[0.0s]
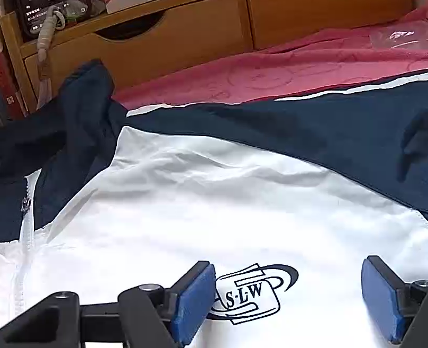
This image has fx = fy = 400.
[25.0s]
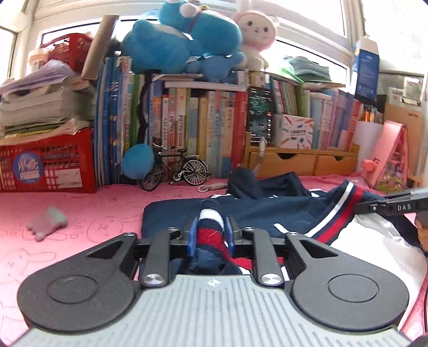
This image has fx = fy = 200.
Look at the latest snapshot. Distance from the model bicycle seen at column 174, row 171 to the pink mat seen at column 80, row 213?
23.6 cm.
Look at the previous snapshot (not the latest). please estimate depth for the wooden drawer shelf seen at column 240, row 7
39.7 cm.
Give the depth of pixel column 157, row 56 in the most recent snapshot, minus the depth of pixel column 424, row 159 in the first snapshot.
19.8 cm.
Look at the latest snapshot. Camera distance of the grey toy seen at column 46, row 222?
23.0 cm.
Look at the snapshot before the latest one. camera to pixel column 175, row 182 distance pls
22.2 cm.
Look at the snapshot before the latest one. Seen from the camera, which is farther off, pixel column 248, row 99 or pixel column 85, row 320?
Pixel column 248, row 99.
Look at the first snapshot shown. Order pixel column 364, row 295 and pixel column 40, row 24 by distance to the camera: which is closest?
Pixel column 364, row 295.
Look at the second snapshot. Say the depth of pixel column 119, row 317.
3.9 cm.
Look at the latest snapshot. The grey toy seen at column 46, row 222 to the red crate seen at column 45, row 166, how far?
17.0 cm.
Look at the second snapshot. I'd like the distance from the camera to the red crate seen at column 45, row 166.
32.6 cm.
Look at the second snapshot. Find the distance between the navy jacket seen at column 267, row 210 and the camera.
30.9 cm.
